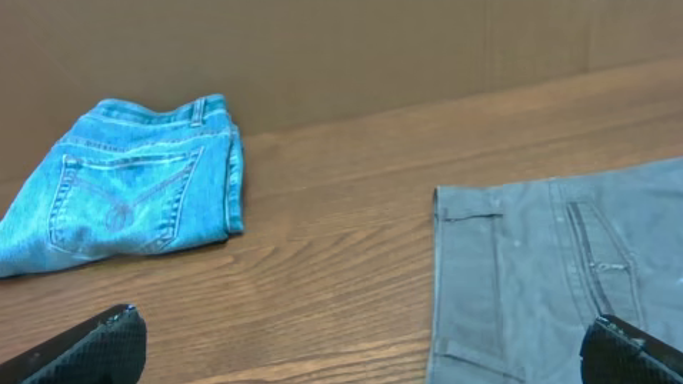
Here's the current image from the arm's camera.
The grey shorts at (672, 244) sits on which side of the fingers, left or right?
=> Right, that's it.
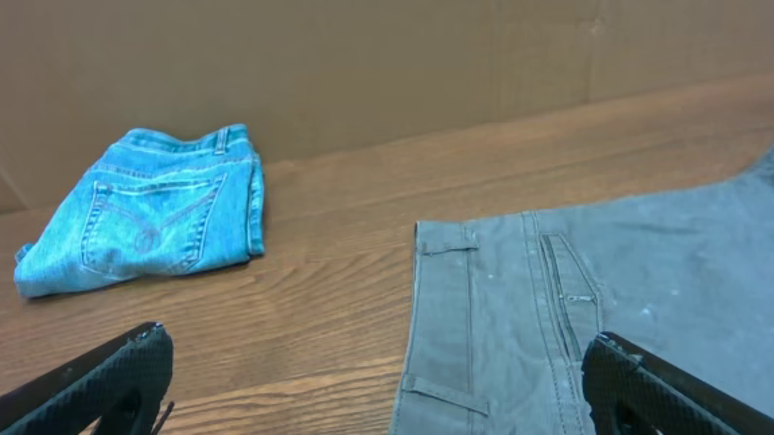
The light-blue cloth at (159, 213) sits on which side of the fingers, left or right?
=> Left, that's it.
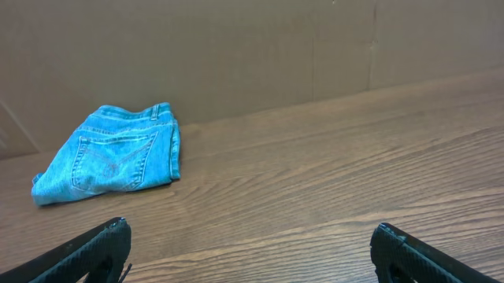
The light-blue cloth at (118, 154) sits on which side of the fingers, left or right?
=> Left, that's it.
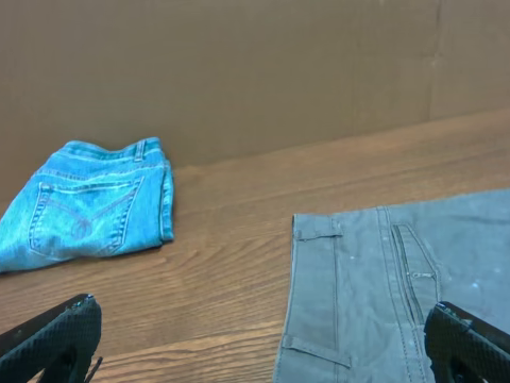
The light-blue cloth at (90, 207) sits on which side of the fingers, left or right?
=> Left, that's it.
